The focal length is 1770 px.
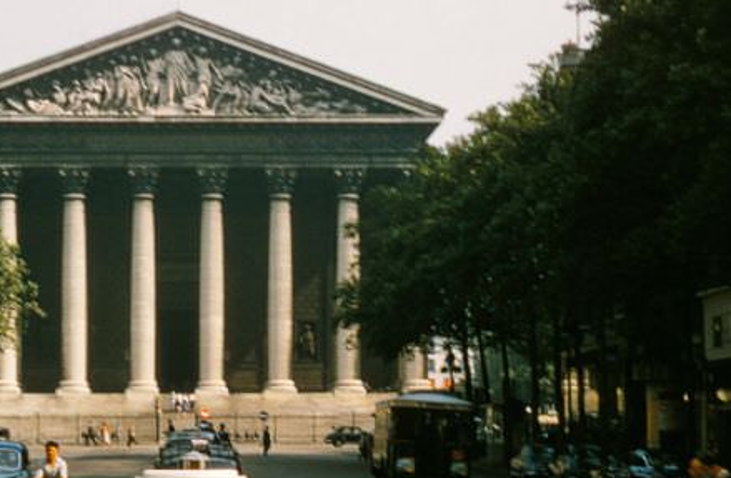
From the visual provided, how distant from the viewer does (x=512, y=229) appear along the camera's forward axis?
54770 millimetres

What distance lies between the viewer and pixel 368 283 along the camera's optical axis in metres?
78.2

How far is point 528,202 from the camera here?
52.7m

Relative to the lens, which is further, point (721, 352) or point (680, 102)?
point (721, 352)

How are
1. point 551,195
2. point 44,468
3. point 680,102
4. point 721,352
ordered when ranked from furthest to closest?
point 721,352, point 551,195, point 680,102, point 44,468

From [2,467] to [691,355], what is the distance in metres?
28.9

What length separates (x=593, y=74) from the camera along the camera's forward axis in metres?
41.3

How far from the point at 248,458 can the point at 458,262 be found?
71.4 feet

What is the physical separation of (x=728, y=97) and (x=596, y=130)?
7.01 meters

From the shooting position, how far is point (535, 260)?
54.0 m

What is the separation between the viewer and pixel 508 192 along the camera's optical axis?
5755cm

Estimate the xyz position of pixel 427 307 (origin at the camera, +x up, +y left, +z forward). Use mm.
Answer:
(-2711, -2444, 70190)

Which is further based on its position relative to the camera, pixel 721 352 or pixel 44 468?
pixel 721 352

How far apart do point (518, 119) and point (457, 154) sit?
1034 centimetres

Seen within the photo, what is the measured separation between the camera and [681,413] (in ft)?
227

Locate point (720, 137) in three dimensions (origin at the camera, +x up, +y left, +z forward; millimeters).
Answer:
(1897, -6643, 33471)

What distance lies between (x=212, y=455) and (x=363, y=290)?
143ft

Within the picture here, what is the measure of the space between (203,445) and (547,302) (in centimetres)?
1355

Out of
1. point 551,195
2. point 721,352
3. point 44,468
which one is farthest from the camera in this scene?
point 721,352

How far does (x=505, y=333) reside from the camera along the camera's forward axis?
70997 millimetres

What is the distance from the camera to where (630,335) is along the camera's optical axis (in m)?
54.0

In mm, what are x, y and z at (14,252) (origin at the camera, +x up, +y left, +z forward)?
(-581, 15541, 77770)
